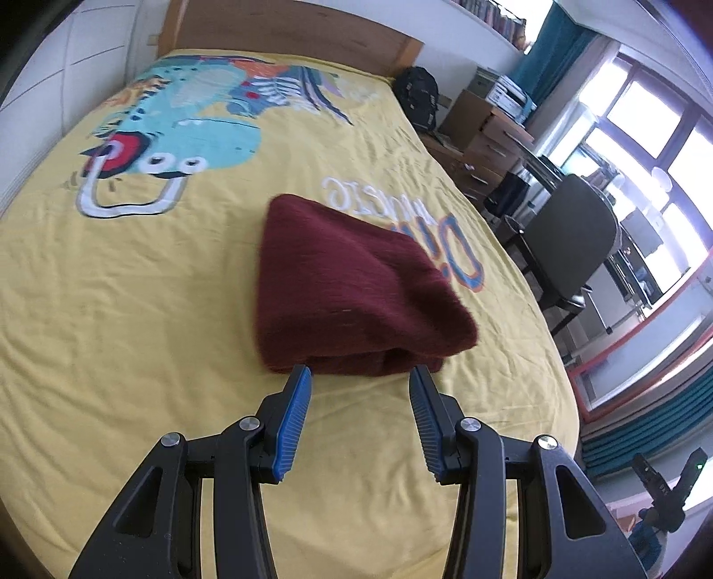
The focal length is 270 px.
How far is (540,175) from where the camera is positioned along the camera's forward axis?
119.9 centimetres

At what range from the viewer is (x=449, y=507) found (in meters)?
0.263

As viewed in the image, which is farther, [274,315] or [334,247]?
[334,247]

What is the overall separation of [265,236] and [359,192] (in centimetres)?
28.0

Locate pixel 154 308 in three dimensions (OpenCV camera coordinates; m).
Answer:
(-0.242, 0.011, 0.259)

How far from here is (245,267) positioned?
0.340 meters

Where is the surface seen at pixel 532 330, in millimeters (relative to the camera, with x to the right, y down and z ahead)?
(403, 71, 540)

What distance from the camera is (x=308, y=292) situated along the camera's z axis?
0.263m

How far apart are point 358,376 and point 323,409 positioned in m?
0.061

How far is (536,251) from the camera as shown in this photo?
3.449 feet

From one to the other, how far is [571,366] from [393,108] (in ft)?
6.267

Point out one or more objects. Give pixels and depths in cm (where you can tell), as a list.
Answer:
- yellow bedspread [133,290]: 25.6 cm
- wooden headboard [285,31]
- dark red fuzzy garment [351,285]: 28.9 cm

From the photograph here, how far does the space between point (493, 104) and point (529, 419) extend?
5.973ft

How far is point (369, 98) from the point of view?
3.467ft

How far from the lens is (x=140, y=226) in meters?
0.303

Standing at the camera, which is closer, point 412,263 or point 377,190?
point 412,263

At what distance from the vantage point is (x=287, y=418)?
3.05 inches

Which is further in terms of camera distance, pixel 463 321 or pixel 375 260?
pixel 375 260
